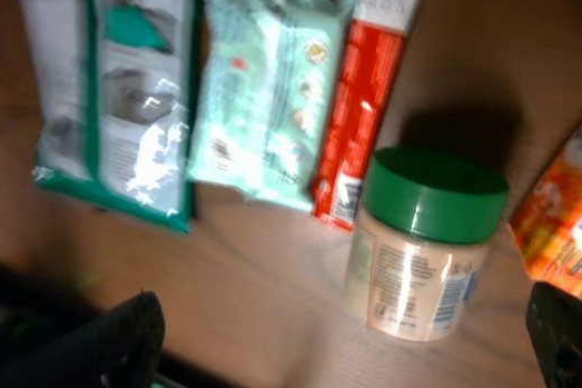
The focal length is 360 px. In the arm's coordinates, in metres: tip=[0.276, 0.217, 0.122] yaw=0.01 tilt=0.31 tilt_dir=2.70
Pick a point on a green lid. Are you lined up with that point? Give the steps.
Green lid: at (435, 197)
Going straight down, the gripper lands at: (382, 221)
Gap right in the image ≈ 0.022 m
Gap up in the image ≈ 0.015 m
Image right, in the arm's axes = (cos(yaw), sin(yaw)) = (cos(0.01), sin(0.01)) = (1.000, 0.010)
Image up, in the arm's axes = (-sin(yaw), cos(yaw)) = (-0.010, 1.000)
Move = gap right × image right + gap up × image up = 0.022 × (1.000, 0.010) + 0.015 × (-0.010, 1.000) = (0.022, 0.015) m
Target = tip + move = (0.276, 0.217) + (0.022, 0.015) = (0.298, 0.232) m
Length of the move = √(0.022² + 0.015²) = 0.027 m
Lined up (within 0.02 m)? 0.027 ≥ 0.02, so no
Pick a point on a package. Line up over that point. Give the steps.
Package: at (279, 26)
Going straight down, the gripper lands at: (382, 221)
Gap right in the image ≈ -0.062 m
Gap up in the image ≈ 0.087 m
Image right, in the arm's axes = (cos(yaw), sin(yaw)) = (cos(0.01), sin(0.01)) = (1.000, 0.010)
Image up, in the arm's axes = (-sin(yaw), cos(yaw)) = (-0.010, 1.000)
Move = gap right × image right + gap up × image up = -0.062 × (1.000, 0.010) + 0.087 × (-0.010, 1.000) = (-0.063, 0.086) m
Target = tip + move = (0.276, 0.217) + (-0.063, 0.086) = (0.213, 0.303) m
Length of the move = √((-0.063)² + 0.086²) = 0.107 m
Lined up to begin with (within 0.02 m)? 0.107 ≥ 0.02, so no
